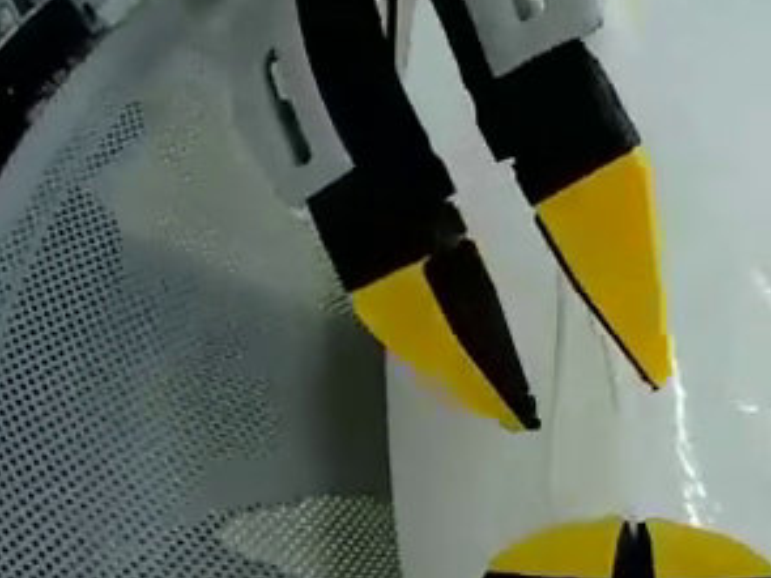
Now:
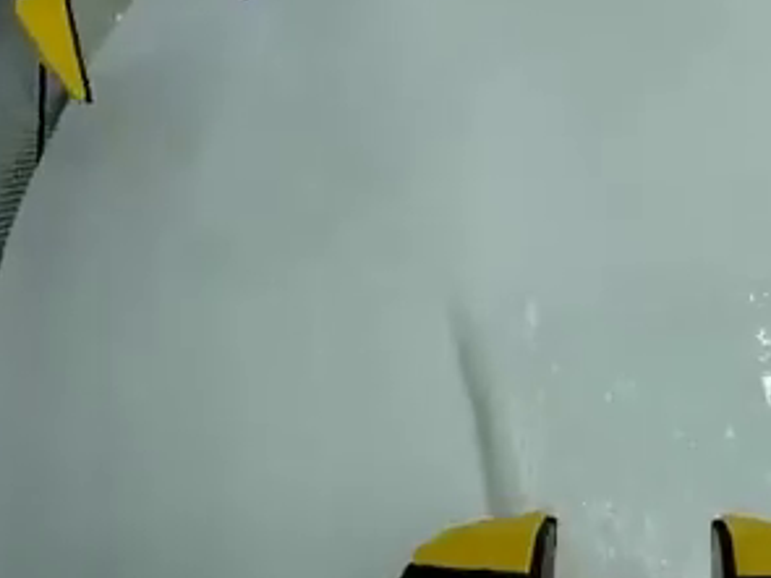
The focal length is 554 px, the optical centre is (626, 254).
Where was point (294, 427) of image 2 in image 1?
out of view
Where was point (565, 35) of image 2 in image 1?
out of view
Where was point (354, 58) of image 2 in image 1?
[712, 79]
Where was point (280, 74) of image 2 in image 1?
[648, 104]
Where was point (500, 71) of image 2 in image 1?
out of view
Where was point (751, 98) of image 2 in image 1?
out of view
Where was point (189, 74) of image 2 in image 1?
hidden
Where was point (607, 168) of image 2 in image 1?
out of view
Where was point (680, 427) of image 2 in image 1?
out of view
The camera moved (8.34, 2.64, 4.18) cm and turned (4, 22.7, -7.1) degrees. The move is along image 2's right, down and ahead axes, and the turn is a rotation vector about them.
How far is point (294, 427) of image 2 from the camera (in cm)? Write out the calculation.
Match in image 1: out of view, so can't triangulate
Depth by eye ≈ 13.6 cm
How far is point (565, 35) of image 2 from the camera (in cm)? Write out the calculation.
Match in image 1: out of view, so can't triangulate
Depth by eye ≈ 32.3 cm
